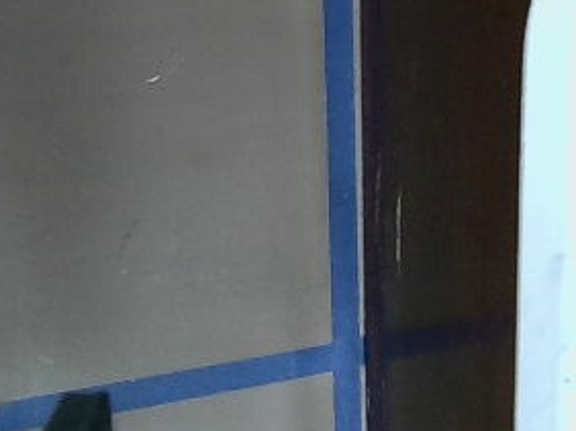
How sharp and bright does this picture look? Rather dim and slightly blurry
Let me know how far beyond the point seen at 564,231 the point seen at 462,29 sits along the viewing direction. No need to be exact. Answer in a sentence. The distance from the camera to the point seen at 462,29 exceeds that to the point seen at 564,231 by 97 millimeters.
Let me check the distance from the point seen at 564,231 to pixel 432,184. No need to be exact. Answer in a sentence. The estimated distance from pixel 432,184 to the point seen at 564,231 is 127 millimeters.
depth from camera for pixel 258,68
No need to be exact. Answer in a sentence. In this image, the depth of pixel 258,68 is roughly 287 millimeters.
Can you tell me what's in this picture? A scuffed grey surface is marked with blue strips that meet near a dark, glossy brown panel, with a pale blue-white object along the right edge and a small dark shape at the bottom left.
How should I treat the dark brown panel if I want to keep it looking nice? Avoid scraping it with anything hard, since its glossy surface could show scratches.
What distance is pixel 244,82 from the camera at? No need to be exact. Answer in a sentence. The range from the camera to pixel 244,82 is 288 millimeters.
